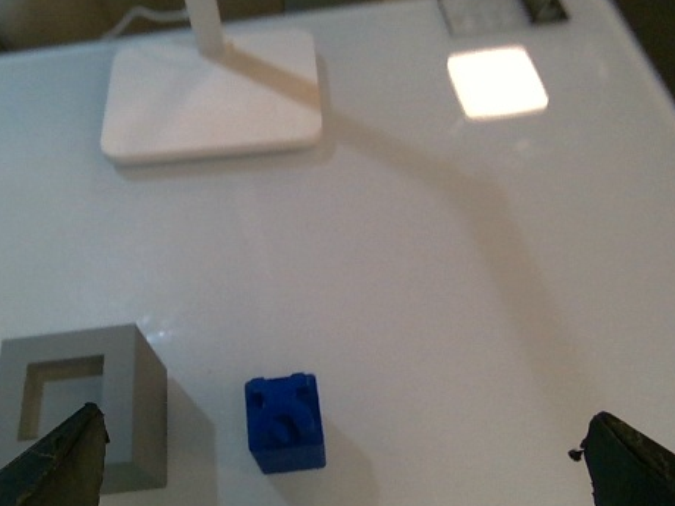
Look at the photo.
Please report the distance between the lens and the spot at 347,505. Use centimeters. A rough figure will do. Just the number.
36
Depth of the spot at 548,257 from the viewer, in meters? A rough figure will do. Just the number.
0.47
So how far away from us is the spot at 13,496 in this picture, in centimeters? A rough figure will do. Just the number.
7
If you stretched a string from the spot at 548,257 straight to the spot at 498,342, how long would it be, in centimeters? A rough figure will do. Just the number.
9
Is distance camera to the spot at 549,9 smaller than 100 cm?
Yes.
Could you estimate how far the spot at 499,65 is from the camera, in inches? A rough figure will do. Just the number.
23
